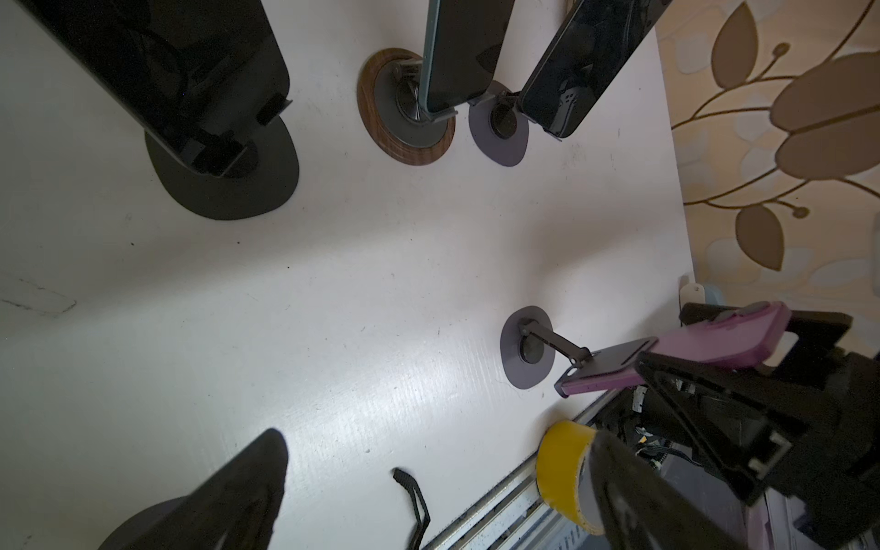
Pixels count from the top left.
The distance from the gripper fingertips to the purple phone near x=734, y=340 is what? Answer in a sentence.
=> It's 201 millimetres.
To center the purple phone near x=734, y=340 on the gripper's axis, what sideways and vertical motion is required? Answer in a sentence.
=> The gripper should go 179 millimetres to the right and 29 millimetres down.
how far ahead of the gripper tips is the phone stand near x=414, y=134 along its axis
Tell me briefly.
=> 223 millimetres ahead.
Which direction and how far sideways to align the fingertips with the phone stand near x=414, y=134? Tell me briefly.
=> About 21 millimetres to the left.
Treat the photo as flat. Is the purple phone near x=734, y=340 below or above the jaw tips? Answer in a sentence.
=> In the photo, the purple phone near x=734, y=340 is above the jaw tips.
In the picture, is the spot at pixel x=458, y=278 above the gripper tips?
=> Yes.
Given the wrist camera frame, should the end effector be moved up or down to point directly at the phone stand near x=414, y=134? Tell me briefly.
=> In the picture, up.
